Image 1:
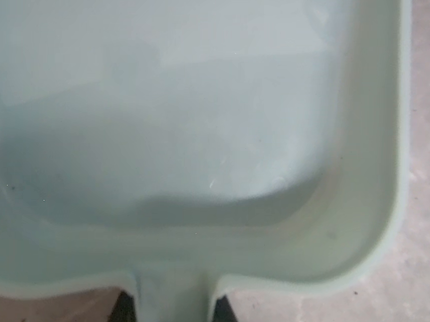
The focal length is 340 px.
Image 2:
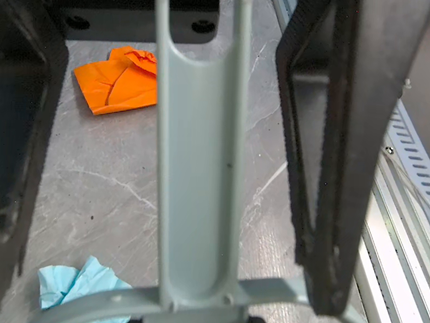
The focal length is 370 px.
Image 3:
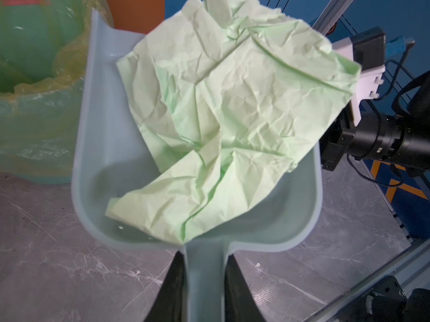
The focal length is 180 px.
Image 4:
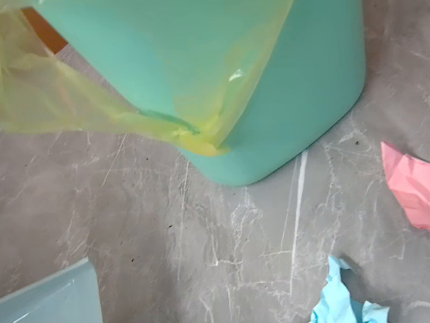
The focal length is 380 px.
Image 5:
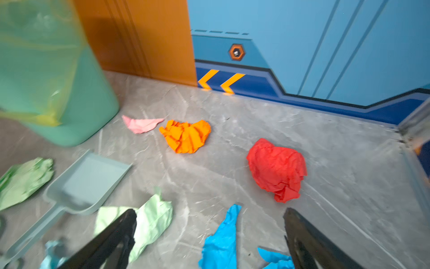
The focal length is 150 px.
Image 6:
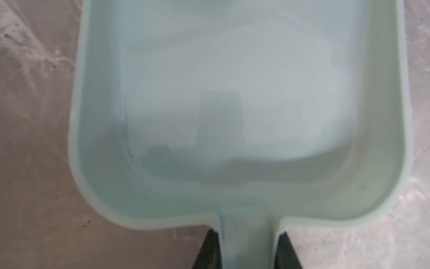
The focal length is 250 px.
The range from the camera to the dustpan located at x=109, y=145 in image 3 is 0.101 m.
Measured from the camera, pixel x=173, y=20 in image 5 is 0.424 m away.
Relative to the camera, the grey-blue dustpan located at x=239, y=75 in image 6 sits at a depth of 0.108 m.
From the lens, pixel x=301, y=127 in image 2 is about 0.102 m away.
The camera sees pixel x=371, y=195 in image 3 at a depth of 0.578 m.
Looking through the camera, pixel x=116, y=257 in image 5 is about 0.080 m away.
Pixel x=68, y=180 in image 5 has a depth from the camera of 0.328 m.
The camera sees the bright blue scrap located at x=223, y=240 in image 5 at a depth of 0.239 m.
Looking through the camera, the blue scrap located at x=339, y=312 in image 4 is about 0.251 m away.
